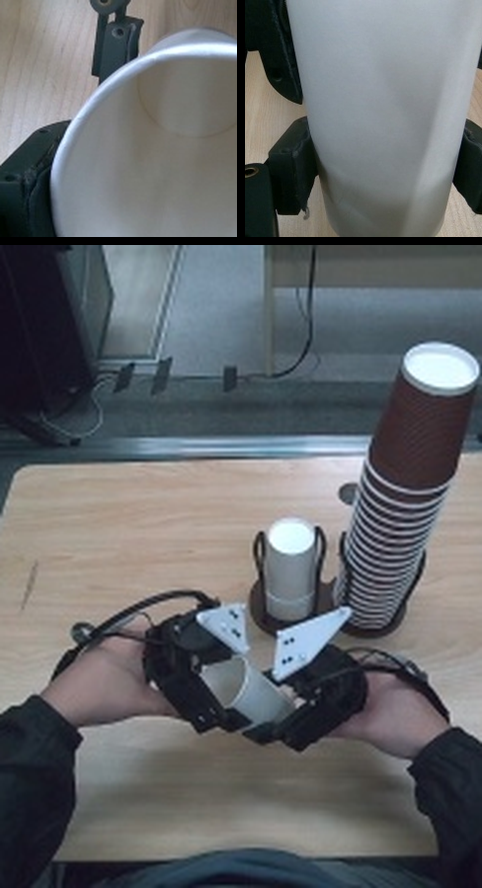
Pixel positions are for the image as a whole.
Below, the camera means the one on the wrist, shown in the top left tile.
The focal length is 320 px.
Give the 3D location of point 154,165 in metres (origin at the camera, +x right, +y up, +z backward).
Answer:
(0.012, -0.015, -0.101)

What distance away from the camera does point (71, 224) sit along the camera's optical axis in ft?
0.225

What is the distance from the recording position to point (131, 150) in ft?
0.313

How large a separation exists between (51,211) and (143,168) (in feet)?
0.121

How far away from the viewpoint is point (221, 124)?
111 mm

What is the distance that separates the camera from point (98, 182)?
0.080m

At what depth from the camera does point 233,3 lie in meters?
0.222

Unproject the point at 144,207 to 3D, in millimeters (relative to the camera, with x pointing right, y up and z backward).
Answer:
(7, -25, -87)

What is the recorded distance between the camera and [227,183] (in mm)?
91

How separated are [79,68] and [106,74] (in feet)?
0.352

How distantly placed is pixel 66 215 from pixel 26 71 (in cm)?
15.7

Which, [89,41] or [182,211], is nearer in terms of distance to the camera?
[182,211]

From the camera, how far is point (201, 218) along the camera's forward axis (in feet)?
0.283

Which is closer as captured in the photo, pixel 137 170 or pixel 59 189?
pixel 59 189

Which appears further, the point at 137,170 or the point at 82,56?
the point at 82,56

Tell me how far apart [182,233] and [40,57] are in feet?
0.527

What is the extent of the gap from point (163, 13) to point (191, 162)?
5.59 inches

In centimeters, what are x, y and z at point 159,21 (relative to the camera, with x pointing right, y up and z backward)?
(2.8, 6.6, -21.8)

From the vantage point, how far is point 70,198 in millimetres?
69

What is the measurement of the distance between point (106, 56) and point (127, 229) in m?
0.057

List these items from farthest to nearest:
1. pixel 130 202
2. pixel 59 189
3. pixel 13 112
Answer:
pixel 13 112 → pixel 130 202 → pixel 59 189

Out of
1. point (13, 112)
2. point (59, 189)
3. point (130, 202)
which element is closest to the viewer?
point (59, 189)

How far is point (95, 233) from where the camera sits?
0.242 ft
